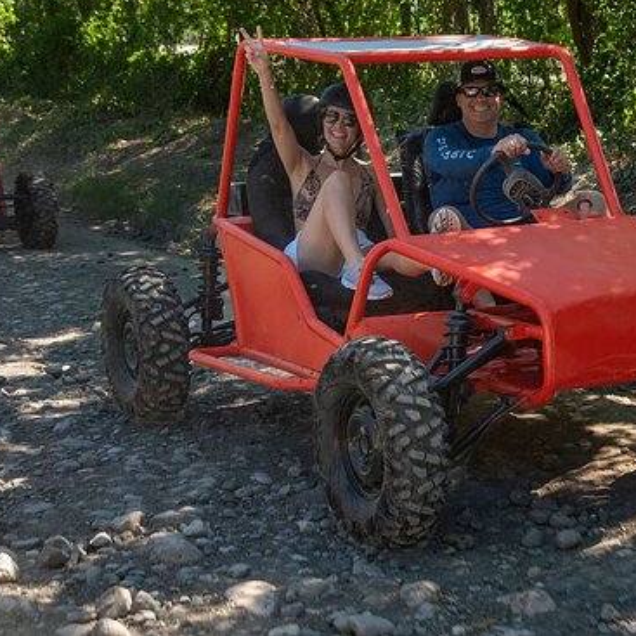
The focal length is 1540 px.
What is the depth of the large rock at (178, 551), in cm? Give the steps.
Edges: (147, 551), (202, 551)
Real span ≈ 18.0 cm
Apparent span = 202 − 147 = 55 px
Depth = focal length × real span / apparent span = 1540 × 18.0 / 55 = 504.0 cm
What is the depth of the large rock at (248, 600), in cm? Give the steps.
Edges: (225, 597), (278, 597)
Real span ≈ 16.5 cm
Apparent span = 278 − 225 = 53 px
Depth = focal length × real span / apparent span = 1540 × 16.5 / 53 = 479.4 cm
